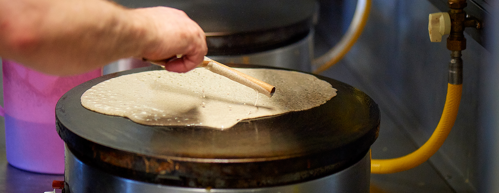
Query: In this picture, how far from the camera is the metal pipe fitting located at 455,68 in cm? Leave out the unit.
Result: 102.6
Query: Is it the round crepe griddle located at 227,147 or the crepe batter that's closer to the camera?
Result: round crepe griddle
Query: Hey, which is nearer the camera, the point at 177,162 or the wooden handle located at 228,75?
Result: point at 177,162
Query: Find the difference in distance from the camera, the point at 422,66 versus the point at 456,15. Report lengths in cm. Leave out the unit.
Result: 27.3
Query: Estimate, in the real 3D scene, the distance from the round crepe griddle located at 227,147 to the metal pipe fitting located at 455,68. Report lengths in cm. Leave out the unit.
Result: 41.7
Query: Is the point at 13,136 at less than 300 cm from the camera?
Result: yes
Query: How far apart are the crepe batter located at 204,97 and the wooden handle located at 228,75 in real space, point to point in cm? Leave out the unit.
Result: 4.8
